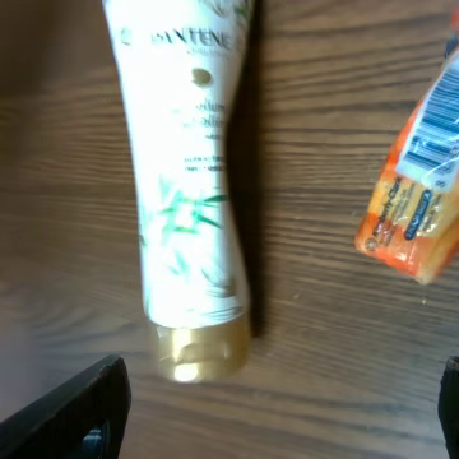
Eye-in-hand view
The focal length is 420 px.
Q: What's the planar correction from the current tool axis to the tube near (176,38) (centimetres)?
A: Move 4.2 centimetres left and 7.1 centimetres up.
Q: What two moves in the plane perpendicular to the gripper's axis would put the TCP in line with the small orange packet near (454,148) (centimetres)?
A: Go 4.2 centimetres right and 4.7 centimetres up.
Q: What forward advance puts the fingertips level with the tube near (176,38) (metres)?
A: I'd say 0.104 metres.
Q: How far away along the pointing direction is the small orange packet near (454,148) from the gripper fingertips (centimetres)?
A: Around 2.8 centimetres forward.
